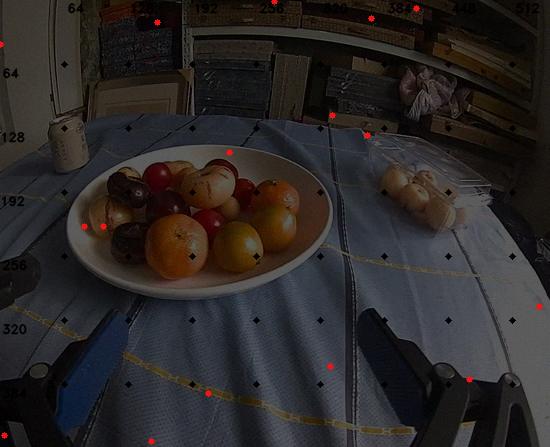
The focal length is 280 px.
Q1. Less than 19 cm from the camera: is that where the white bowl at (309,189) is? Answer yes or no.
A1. no

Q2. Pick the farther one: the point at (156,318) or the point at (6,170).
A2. the point at (6,170)

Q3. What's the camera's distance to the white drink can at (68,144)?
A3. approximately 33.7 cm

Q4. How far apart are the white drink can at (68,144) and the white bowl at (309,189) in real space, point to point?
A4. approximately 36.8 cm

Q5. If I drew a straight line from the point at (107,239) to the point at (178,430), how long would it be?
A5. approximately 17.7 cm

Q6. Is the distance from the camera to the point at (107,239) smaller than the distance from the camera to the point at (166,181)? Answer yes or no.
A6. yes

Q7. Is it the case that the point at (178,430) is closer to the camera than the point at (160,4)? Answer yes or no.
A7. yes

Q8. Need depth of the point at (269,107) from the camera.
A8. approximately 130.8 cm

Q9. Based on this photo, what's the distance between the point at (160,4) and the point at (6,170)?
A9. approximately 157.2 cm

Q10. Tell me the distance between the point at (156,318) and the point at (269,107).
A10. approximately 130.1 cm

